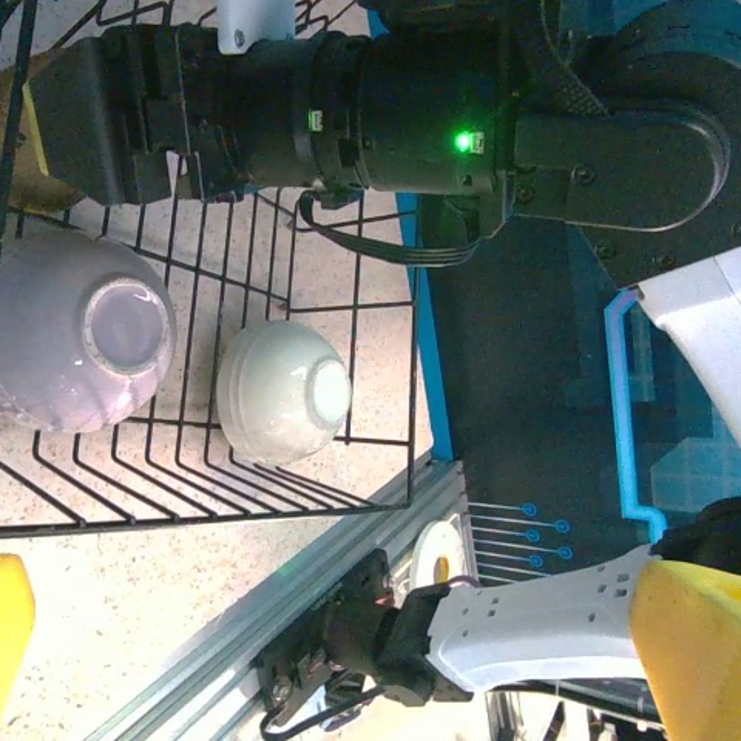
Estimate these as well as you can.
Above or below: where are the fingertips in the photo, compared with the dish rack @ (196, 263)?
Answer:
In the photo, the fingertips are below the dish rack @ (196, 263).
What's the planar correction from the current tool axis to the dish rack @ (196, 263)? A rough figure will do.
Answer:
Shift 10 cm to the left and 6 cm down.
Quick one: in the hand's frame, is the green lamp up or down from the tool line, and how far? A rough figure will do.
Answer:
Estimate: 5 cm up.
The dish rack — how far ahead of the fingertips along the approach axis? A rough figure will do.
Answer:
Estimated 37 cm.
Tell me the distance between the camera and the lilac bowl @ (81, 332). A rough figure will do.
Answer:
Approximately 29 cm.
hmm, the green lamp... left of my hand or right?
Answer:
Right, I think.
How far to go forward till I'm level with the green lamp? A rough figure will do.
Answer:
Roughly 14 cm ahead of the tips.
